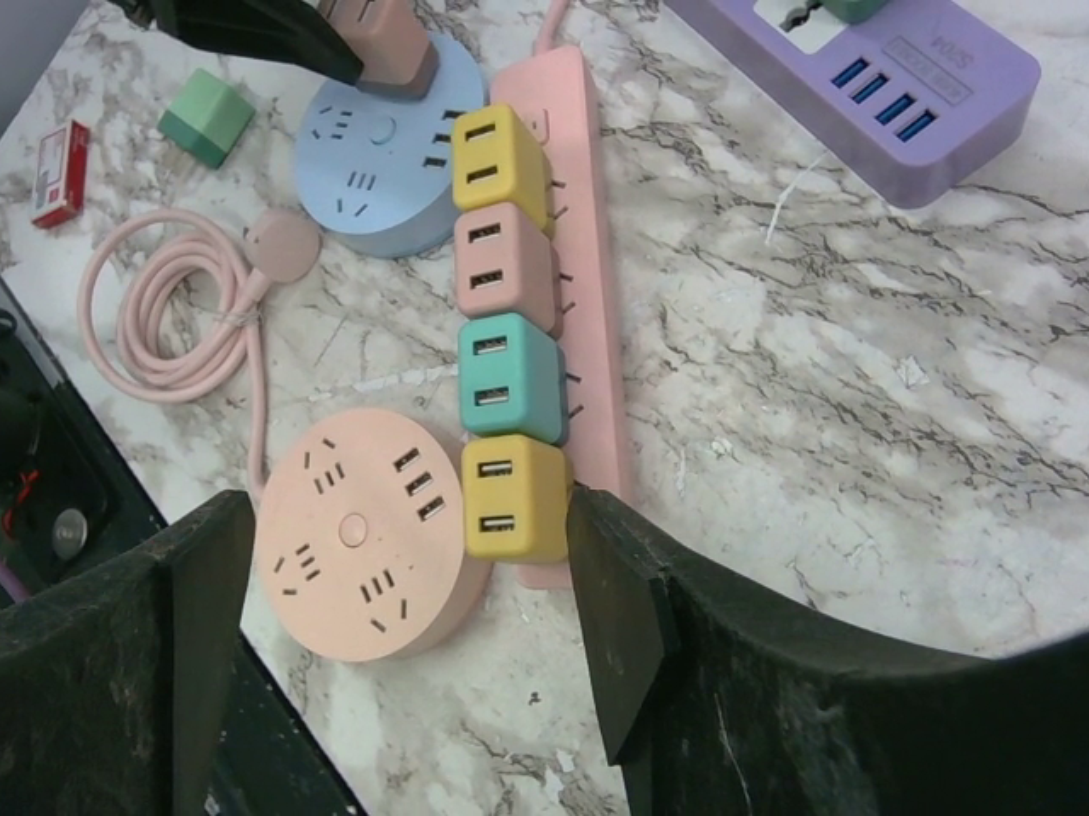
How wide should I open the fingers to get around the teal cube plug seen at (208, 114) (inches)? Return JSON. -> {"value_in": 1.7}
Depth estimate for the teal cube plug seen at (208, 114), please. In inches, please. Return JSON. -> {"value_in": 16.7}
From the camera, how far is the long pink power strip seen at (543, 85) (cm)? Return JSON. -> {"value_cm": 31.9}
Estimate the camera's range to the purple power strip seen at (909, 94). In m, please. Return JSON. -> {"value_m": 0.247}
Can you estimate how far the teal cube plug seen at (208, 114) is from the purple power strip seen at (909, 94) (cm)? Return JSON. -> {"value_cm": 35.0}
